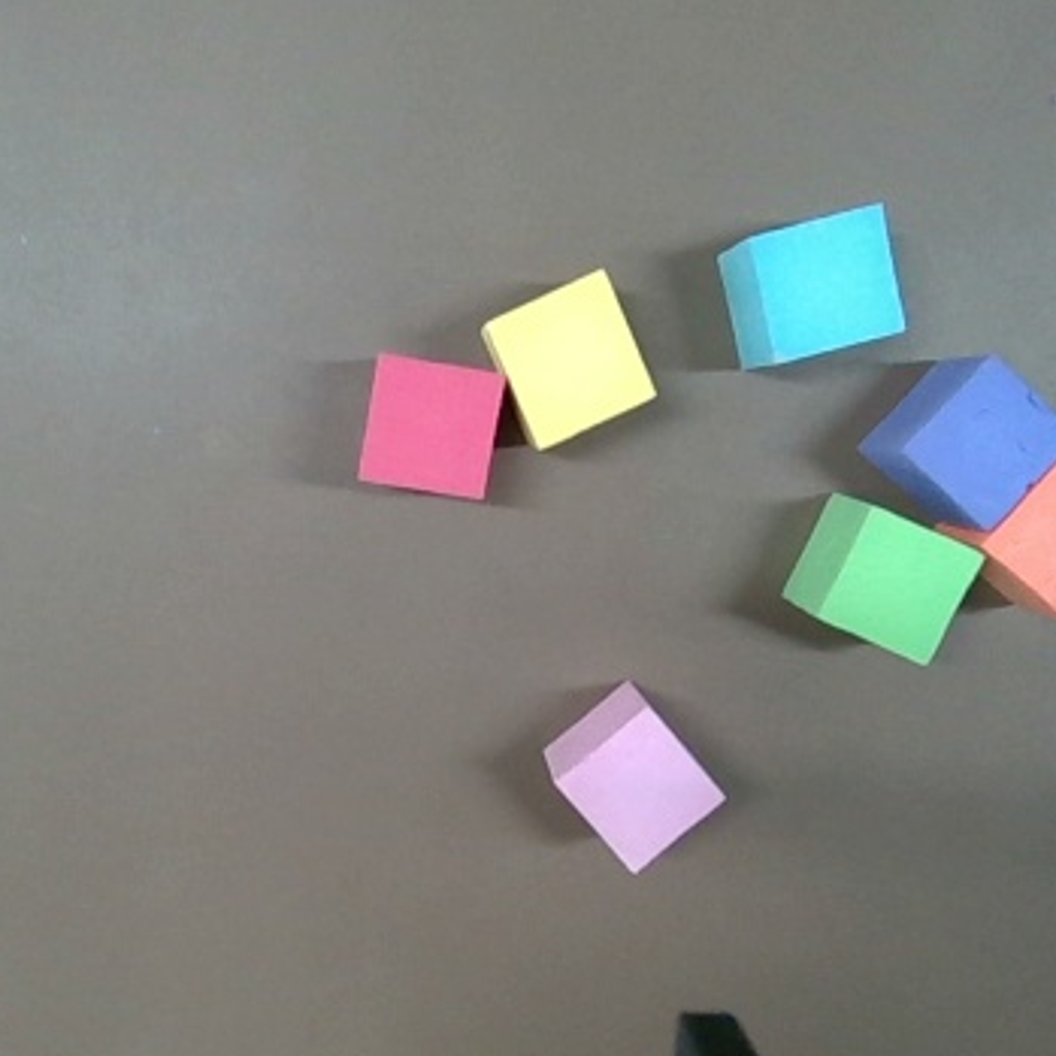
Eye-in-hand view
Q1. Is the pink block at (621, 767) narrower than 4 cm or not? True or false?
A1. False.

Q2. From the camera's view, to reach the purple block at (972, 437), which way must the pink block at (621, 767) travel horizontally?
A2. right

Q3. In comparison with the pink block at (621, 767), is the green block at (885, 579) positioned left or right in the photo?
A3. right

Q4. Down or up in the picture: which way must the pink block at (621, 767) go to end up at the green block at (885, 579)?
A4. up

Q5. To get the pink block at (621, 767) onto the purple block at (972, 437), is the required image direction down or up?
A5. up

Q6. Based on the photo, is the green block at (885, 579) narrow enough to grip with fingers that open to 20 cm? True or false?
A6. True.

